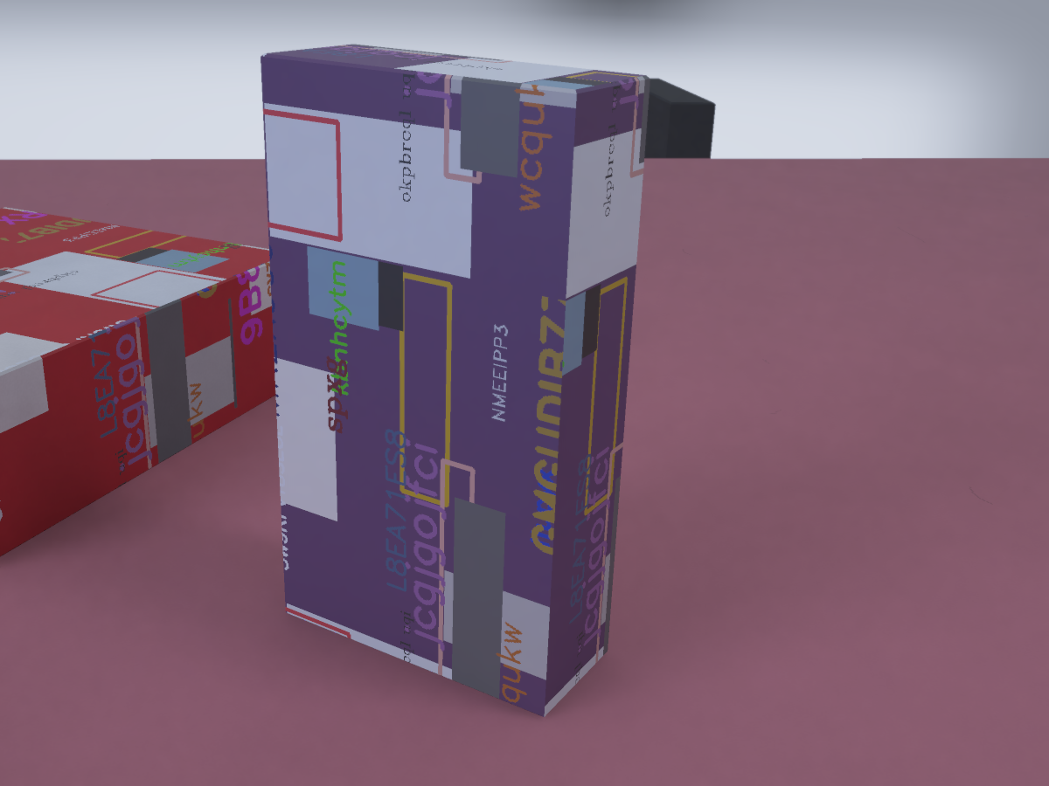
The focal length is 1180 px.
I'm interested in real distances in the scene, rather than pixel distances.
The distance from point <24, 733> to point <469, 561> is 4.9 inches.
Measured from the camera, the box at <453, 353> is 11.9 inches away.
Point <24, 733> appears at a camera distance of 12.2 inches.
In this image, the depth of point <469, 561> is roughly 12.6 inches.
